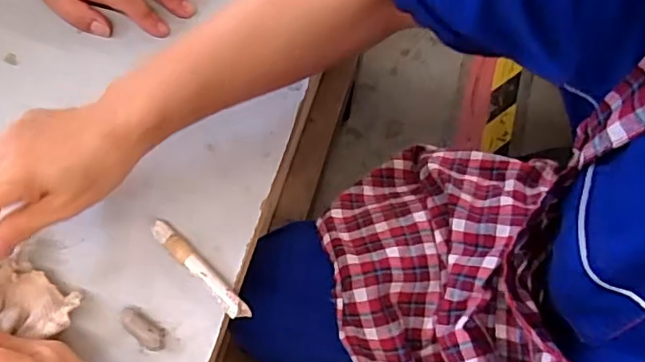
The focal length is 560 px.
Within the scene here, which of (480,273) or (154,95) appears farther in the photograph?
(480,273)

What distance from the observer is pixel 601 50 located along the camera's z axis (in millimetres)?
305

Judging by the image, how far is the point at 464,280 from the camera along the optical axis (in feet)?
1.45

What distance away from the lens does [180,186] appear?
1.368 feet

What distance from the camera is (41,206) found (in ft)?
1.10

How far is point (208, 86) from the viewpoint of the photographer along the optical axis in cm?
36.0

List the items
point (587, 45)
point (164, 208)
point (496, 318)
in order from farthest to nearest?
point (496, 318)
point (164, 208)
point (587, 45)

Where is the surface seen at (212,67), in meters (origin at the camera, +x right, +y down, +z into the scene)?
(-0.072, -0.074, 0.354)

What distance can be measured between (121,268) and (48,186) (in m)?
0.09

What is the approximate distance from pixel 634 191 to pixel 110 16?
16.41 inches

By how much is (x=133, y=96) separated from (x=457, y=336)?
287 millimetres

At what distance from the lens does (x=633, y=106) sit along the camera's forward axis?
281mm

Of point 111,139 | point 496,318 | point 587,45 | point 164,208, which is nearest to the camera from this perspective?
point 587,45

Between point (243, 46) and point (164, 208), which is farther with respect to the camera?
point (164, 208)

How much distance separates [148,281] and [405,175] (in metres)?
0.28

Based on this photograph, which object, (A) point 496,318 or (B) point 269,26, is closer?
(B) point 269,26

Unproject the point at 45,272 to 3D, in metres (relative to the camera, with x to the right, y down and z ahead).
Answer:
(-0.195, 0.064, 0.384)

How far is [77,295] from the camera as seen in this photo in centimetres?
37.1

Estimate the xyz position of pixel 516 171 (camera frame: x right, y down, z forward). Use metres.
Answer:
(0.163, -0.009, 0.496)

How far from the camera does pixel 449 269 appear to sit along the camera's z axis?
0.46 metres

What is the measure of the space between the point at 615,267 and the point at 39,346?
0.32 metres

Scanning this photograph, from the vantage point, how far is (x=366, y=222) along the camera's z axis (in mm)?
502

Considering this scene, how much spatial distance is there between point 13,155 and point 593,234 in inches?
12.99
